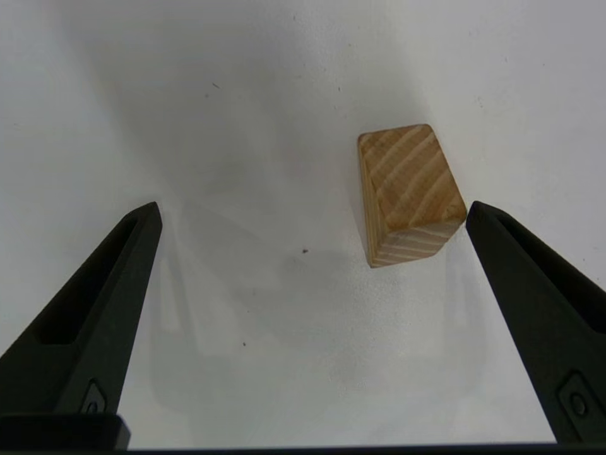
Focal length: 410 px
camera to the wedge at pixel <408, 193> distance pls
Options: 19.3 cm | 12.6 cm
12.6 cm
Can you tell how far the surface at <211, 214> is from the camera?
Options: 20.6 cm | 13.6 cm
13.6 cm
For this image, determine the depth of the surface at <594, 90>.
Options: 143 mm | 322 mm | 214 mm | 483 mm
143 mm
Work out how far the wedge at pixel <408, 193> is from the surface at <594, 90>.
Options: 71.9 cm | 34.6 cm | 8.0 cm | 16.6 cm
8.0 cm
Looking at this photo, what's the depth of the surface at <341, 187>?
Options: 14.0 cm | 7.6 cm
14.0 cm
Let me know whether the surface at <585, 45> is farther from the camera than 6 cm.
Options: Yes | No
Yes
